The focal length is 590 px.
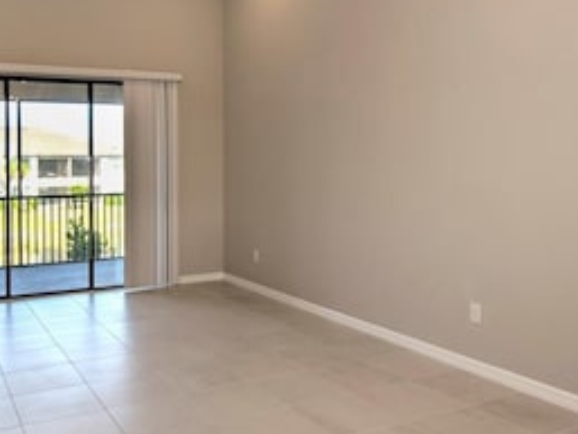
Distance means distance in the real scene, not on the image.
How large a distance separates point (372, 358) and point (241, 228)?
2.48 metres

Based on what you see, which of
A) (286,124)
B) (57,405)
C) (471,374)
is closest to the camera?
(57,405)

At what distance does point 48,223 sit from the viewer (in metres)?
5.92

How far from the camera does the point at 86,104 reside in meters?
5.76

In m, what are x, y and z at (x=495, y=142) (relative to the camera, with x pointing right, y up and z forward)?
(1.18, 0.45, 3.63)

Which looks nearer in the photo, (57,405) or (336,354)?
(57,405)

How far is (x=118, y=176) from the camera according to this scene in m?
6.07

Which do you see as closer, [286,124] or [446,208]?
[446,208]

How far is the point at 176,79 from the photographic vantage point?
6058mm

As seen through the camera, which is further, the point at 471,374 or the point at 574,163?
the point at 471,374

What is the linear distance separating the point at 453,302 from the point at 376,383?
0.74m

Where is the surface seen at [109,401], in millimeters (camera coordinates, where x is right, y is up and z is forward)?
(-1024, -1019, 3300)

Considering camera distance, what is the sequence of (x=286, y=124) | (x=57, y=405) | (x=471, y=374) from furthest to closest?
(x=286, y=124) > (x=471, y=374) > (x=57, y=405)

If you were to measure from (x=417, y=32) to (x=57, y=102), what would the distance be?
3.53 metres

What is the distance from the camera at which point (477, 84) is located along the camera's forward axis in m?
3.69

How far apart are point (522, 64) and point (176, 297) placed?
3732mm

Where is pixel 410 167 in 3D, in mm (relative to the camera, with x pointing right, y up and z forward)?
(798, 356, 4194)

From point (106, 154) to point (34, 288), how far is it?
61.6 inches

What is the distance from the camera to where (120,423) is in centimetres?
303

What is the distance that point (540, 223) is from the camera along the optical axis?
3.46 metres

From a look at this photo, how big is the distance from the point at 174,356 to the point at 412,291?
66.7 inches

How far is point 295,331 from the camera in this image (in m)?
4.75

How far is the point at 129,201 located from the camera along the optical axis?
5.91m
